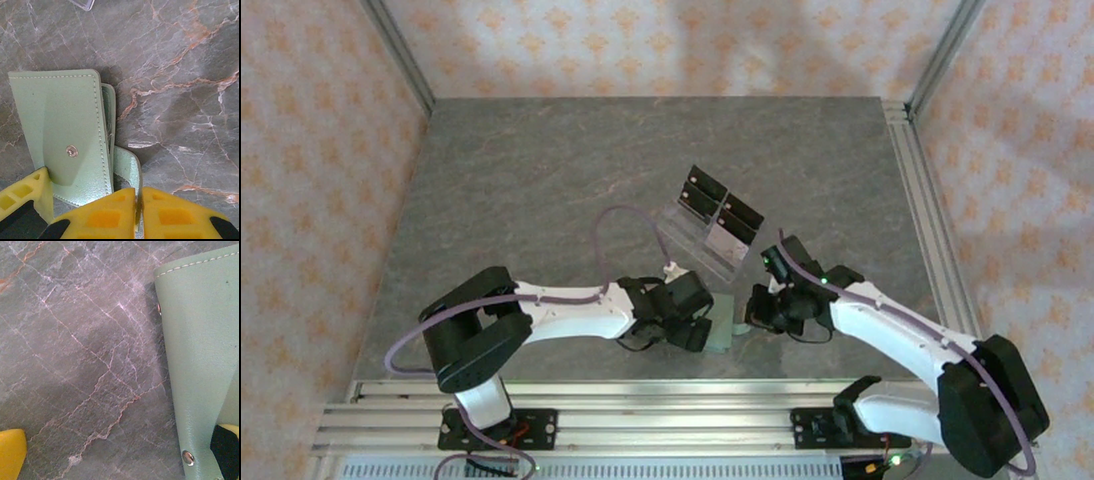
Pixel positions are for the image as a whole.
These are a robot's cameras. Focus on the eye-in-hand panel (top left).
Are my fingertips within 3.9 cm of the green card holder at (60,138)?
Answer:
no
